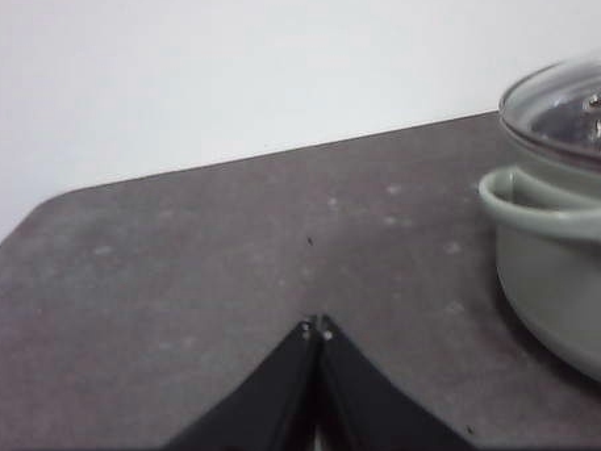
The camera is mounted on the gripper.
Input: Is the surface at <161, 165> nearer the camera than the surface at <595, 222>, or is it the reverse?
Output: The surface at <595, 222>.
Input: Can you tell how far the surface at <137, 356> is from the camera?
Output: 43.3 cm.
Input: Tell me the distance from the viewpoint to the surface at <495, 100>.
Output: 79.8 cm.
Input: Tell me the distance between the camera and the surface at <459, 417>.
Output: 32.6 cm.
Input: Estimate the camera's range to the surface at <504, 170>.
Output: 31.3 cm.
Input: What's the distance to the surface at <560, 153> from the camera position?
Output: 27.6 cm.
